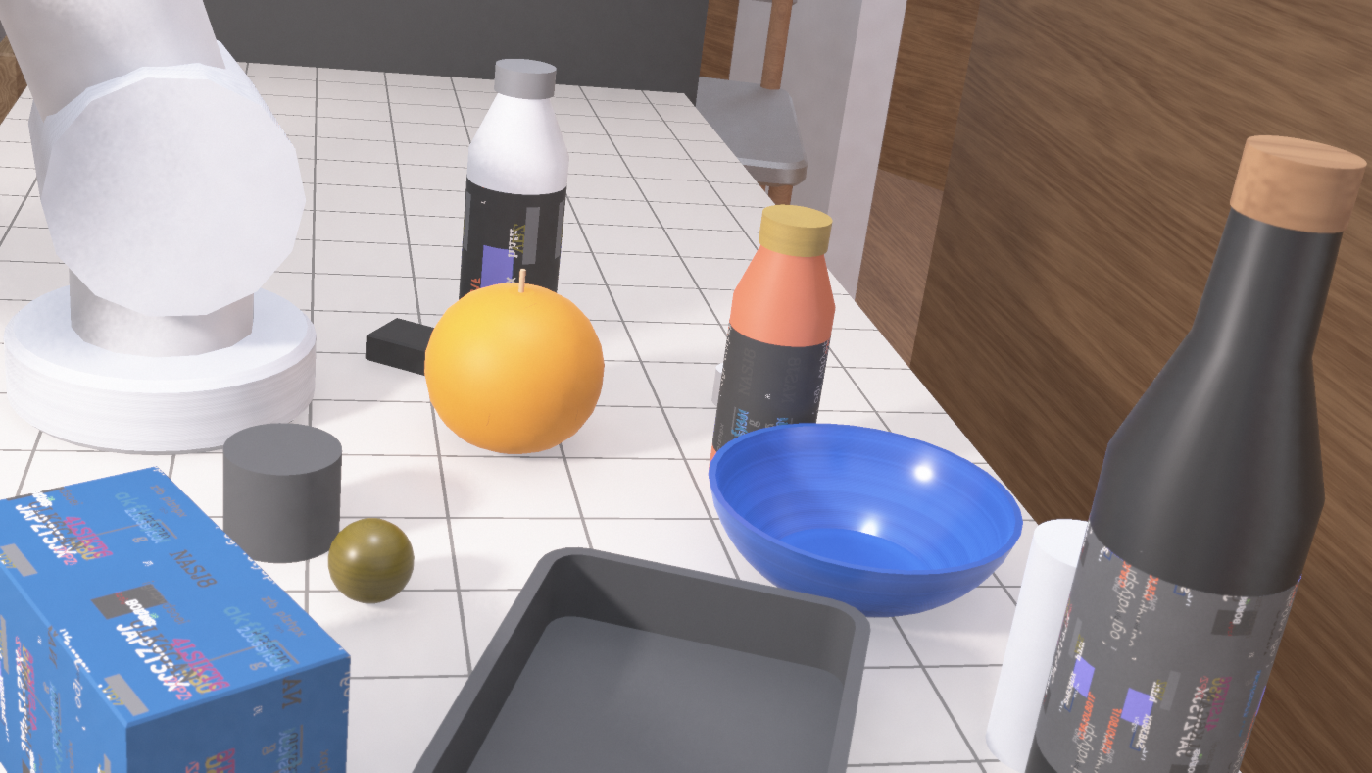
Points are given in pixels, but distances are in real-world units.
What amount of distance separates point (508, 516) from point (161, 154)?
20.1 centimetres

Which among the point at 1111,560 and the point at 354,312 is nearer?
the point at 1111,560

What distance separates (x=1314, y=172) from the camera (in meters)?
0.390

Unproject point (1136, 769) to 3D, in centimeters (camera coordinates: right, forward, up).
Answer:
(12.9, 44.7, -11.0)

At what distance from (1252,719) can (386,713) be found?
0.894 feet

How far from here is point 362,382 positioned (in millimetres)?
754

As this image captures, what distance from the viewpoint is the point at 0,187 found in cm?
94.6

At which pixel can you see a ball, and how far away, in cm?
[370,560], 56.0 cm

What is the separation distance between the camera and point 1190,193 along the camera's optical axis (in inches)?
42.71

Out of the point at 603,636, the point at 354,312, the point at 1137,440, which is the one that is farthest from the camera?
the point at 354,312

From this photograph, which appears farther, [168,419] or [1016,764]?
[168,419]

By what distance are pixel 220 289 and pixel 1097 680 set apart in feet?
1.289

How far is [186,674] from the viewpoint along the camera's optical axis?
398mm

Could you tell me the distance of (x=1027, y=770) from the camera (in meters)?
0.487

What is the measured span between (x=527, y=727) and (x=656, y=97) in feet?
3.039

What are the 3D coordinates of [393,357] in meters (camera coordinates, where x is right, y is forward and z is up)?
(-0.145, 0.771, 0.014)

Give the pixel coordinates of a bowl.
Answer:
[862, 515]

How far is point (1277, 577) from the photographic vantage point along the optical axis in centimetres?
42.3

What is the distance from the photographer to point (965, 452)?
763 mm
